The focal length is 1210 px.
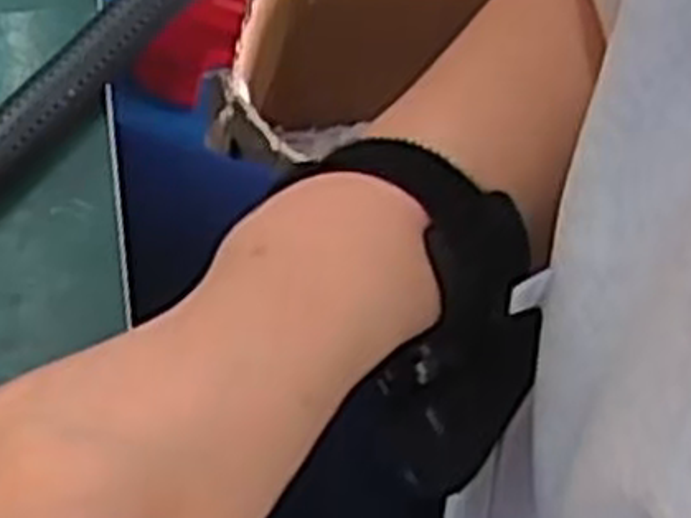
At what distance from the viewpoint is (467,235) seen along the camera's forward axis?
360 mm

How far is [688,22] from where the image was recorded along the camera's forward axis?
0.32m

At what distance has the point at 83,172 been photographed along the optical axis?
401 millimetres

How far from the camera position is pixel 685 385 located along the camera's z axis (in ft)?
0.88

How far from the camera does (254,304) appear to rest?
319 mm

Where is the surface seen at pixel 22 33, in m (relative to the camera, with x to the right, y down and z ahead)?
(-0.118, -0.082, 0.427)

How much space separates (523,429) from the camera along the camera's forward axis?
0.41m

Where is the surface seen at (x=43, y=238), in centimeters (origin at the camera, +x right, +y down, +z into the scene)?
(-9.9, -0.7, 38.8)

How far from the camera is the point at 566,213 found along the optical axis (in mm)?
344

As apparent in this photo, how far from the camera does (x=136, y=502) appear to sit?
0.28 metres

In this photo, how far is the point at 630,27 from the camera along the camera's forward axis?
32.7 centimetres
